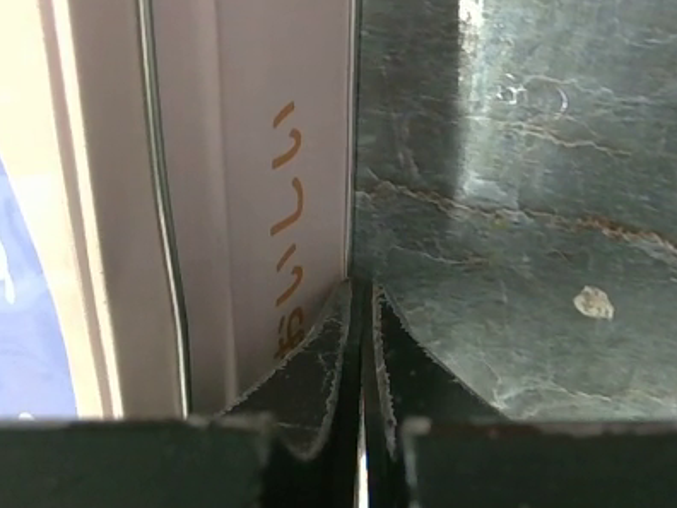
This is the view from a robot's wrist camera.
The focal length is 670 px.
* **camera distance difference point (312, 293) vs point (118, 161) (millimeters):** 53
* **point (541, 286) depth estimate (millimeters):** 132
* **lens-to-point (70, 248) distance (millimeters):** 88
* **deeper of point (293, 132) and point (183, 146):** point (293, 132)
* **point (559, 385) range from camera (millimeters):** 139
